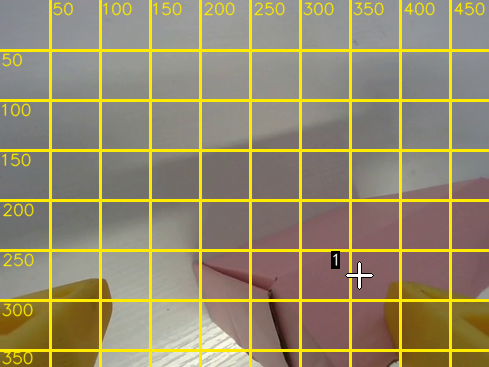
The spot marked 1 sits 4.4 cm from the gripper's fingertips.
